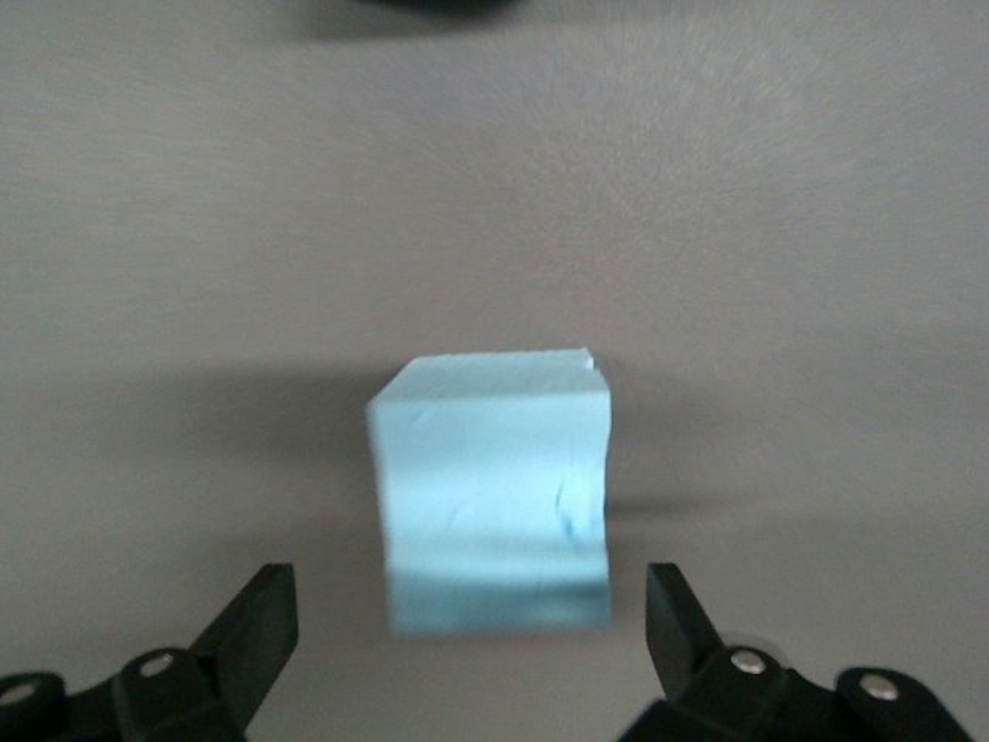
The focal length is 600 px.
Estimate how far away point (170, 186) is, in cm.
19.4
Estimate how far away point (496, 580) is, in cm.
14.8
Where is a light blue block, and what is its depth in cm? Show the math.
Position in the image: (489, 441)
Endpoints: (379, 497), (603, 487)
Apparent size = √((603 - 379)² + (497 - 487)²) = 224 px
Actual size ≈ 5.4 cm
Depth = focal length · actual size / apparent size = 600 · 5.4 / 224 = 14.5 cm
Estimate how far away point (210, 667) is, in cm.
11.1
